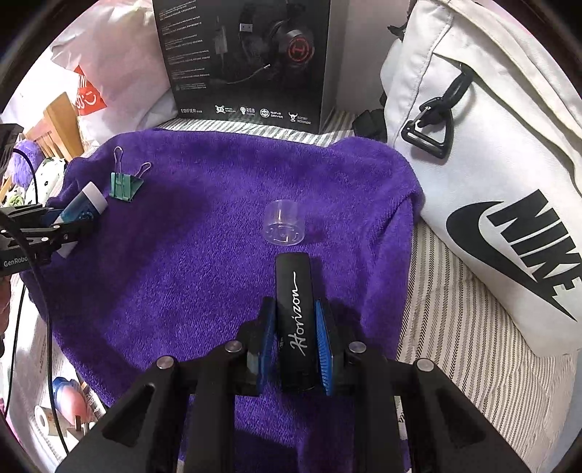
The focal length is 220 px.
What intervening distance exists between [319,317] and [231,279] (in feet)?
0.20

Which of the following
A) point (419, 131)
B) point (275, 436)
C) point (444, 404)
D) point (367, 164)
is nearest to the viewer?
point (444, 404)

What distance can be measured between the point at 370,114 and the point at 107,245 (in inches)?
11.97

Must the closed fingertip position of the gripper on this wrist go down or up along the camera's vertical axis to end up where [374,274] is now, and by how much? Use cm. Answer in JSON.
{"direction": "up", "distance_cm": 2.1}

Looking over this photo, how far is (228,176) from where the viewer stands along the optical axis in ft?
0.58

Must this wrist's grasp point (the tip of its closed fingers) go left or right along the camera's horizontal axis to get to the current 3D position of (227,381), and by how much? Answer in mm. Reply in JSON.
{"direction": "left", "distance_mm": 23}

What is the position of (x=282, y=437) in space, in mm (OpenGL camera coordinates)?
(-7, -103, -89)

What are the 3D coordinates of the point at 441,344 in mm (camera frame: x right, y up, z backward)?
(99, -66, -119)

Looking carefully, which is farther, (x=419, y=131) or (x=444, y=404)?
(x=419, y=131)

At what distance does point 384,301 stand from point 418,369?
0.04 m

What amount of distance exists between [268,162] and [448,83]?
14.4 centimetres

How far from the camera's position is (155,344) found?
11.2 cm

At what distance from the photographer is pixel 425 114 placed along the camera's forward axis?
0.10m

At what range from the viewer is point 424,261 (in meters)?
0.15

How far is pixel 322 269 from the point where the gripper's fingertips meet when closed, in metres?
0.03

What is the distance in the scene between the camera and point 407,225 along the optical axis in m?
0.12

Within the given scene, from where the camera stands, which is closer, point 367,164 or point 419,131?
point 419,131

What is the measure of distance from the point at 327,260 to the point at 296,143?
90mm

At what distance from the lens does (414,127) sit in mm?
108

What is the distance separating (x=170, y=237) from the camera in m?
0.15

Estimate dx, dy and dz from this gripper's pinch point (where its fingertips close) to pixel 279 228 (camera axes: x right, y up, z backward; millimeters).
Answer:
(-11, 48, -3)

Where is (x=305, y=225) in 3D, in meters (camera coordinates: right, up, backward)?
(0.007, 0.015, -0.155)

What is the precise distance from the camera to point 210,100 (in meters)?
0.22

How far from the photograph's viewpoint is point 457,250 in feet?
0.46

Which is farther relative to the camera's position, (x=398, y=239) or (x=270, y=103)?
(x=270, y=103)

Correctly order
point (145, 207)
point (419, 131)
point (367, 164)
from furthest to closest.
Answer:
1. point (145, 207)
2. point (367, 164)
3. point (419, 131)

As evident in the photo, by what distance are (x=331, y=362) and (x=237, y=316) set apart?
70 mm
